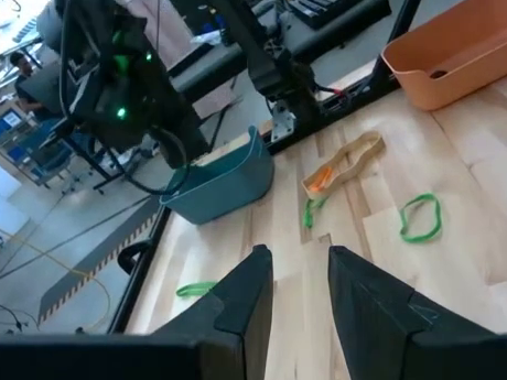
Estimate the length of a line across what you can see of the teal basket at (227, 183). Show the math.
Real span ≈ 19.2 cm
Opposite edges: (179, 214), (268, 153)
Span in pixels = √((268 − 179)² + (214 − 153)²) = 108 px
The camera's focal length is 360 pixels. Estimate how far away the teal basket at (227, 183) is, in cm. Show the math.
Depth = focal length × real span ÷ span in pixels = 360 × 19.2 ÷ 108 = 64.0 cm
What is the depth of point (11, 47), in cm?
486.6
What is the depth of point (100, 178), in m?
4.879
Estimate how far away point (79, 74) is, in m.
0.398
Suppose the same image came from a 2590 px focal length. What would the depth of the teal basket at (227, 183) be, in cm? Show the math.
Depth = focal length × real span ÷ span in pixels = 2590 × 19.2 ÷ 108 = 460.4 cm
